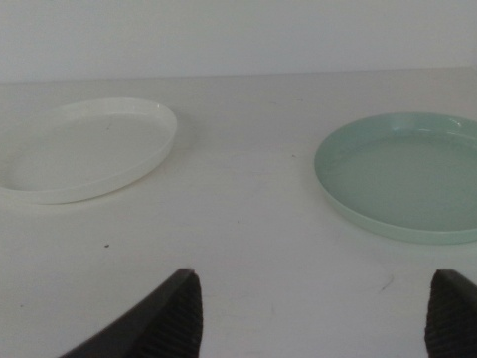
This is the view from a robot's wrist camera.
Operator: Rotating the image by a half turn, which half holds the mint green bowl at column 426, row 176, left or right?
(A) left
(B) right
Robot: (A)
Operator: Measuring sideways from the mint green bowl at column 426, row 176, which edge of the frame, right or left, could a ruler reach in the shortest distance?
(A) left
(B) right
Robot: (B)
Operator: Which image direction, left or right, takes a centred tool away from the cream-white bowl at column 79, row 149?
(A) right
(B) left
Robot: (A)
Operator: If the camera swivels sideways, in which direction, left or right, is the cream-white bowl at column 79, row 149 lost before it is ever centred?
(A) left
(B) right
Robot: (B)
